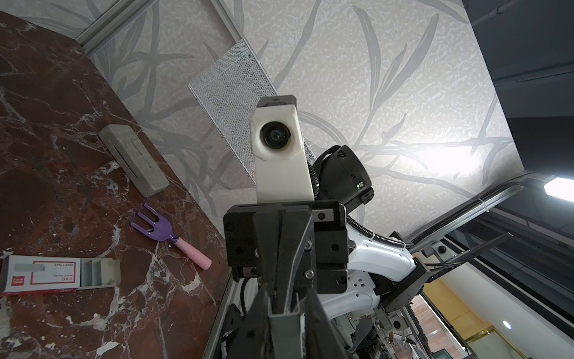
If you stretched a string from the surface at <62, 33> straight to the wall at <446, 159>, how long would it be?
Just about 44.8 in.
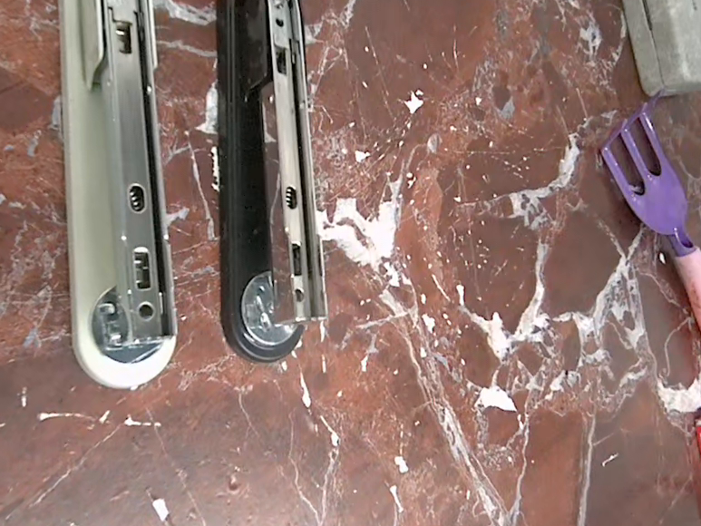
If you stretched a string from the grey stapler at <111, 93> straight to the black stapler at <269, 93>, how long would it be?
Just about 2.5 in.
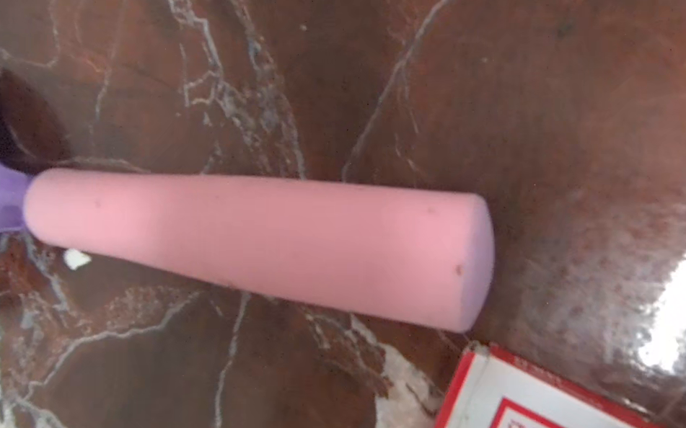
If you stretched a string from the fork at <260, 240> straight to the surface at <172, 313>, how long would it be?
Just about 1.8 in.
